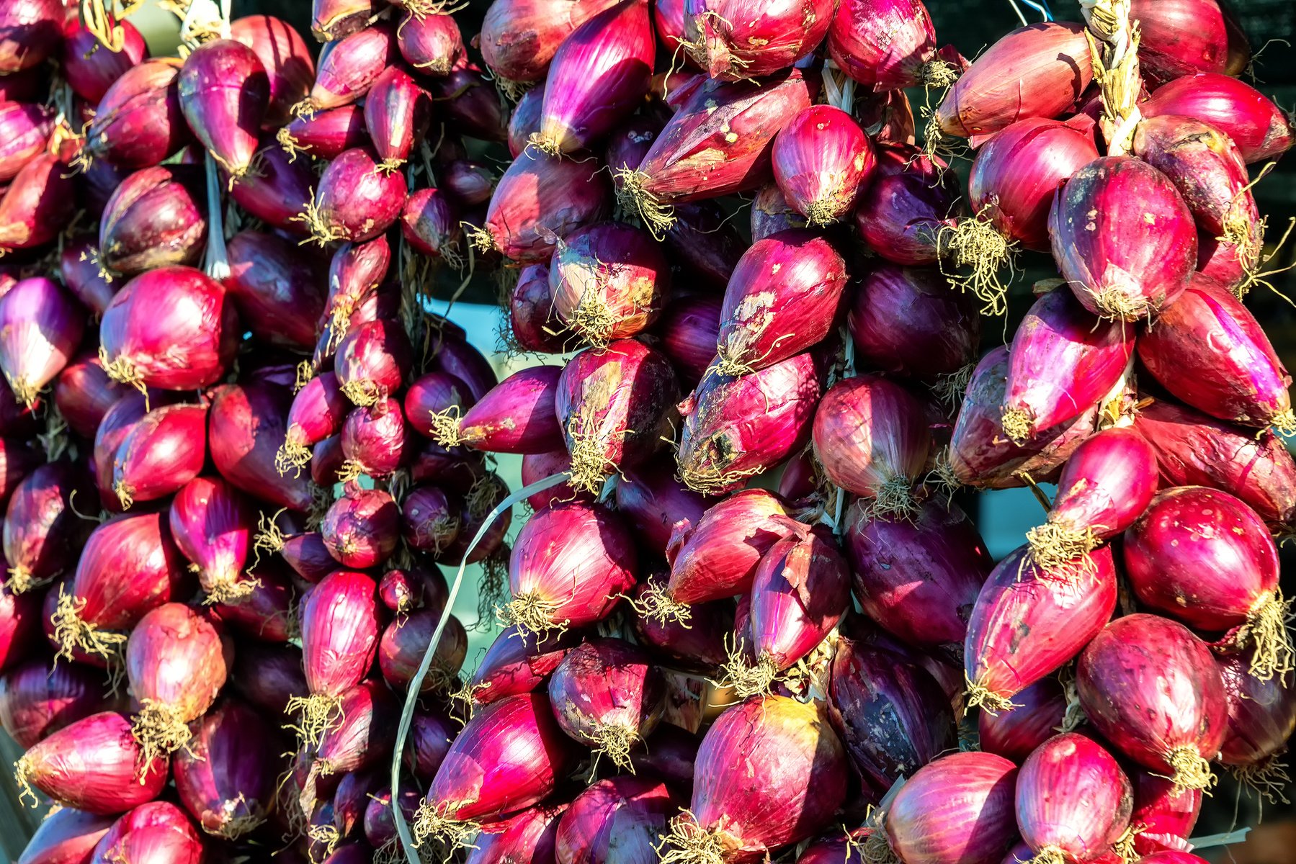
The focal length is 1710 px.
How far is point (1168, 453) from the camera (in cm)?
69.5
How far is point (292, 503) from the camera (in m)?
1.01
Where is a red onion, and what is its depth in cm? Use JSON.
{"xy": [714, 144], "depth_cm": 77.8}
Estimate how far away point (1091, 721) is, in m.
0.67
